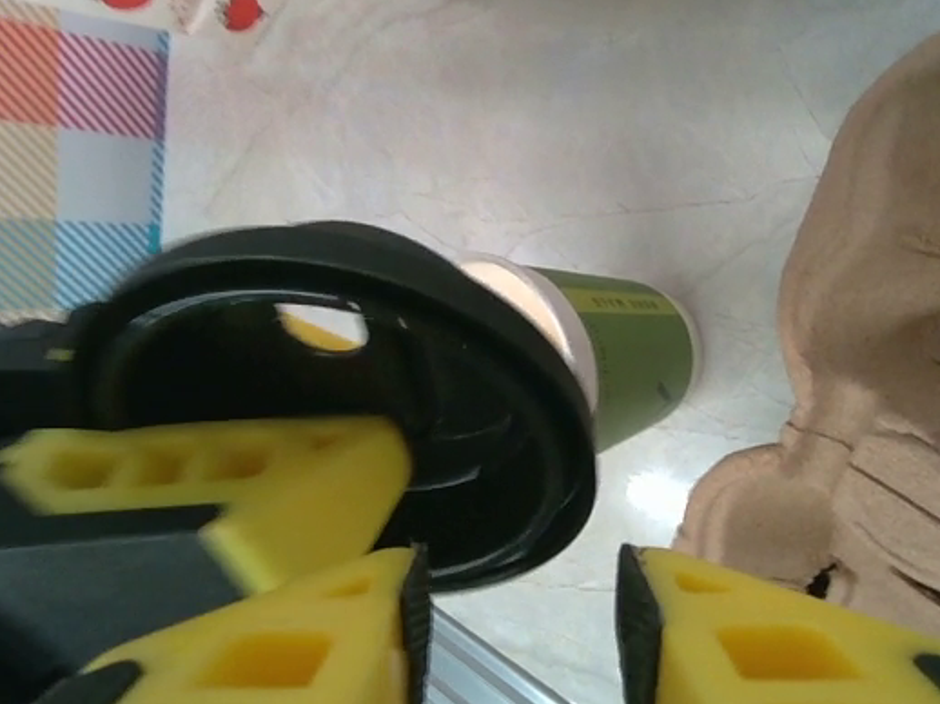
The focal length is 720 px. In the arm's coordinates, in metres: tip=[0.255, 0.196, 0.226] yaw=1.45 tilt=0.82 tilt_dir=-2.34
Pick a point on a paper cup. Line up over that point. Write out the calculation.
Paper cup: at (630, 343)
Where the gripper would land: (824, 445)
Error right in the picture ≈ -0.076 m
Error up in the picture ≈ 0.024 m
Picture right, in the arm's axes = (cos(yaw), sin(yaw)) = (cos(1.45), sin(1.45)) = (0.121, 0.993)
Picture up, in the arm's axes = (-sin(yaw), cos(yaw)) = (-0.993, 0.121)
Move = error right × picture right + error up × picture up = -0.076 × (0.121, 0.993) + 0.024 × (-0.993, 0.121) = (-0.033, -0.073) m
Target = tip + move = (0.255, 0.196) + (-0.033, -0.073) = (0.222, 0.123) m
Distance to move = √((-0.033)² + (-0.073)²) = 0.080 m
Already lined up (within 0.02 m)? 0.080 ≥ 0.02, so no
